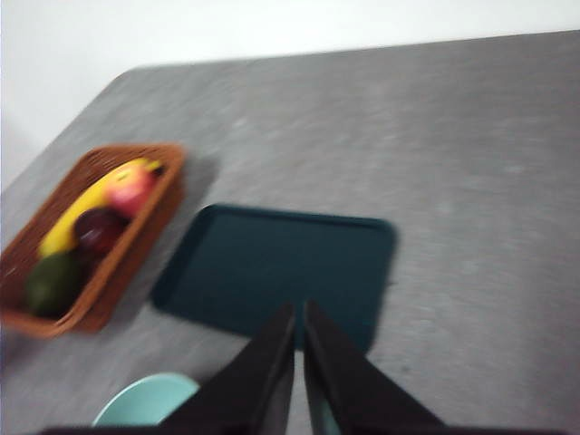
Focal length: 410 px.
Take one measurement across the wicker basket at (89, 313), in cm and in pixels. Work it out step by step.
Real size ≈ 29.1 cm
Opposite edges: (27, 332), (142, 144)
Size in pixels = √((142 - 27)² + (332 - 144)²) = 220 px
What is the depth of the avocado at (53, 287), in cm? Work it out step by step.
Real size ≈ 7.6 cm
Opposite edges: (53, 254), (53, 316)
Size in pixels = 316 - 254 = 62 px
Distance from the camera = focal length × real size / size in pixels = 410 × 7.6 / 62 = 50.3 cm
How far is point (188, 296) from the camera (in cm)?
47.2
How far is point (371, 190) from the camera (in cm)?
49.9
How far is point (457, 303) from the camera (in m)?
0.38
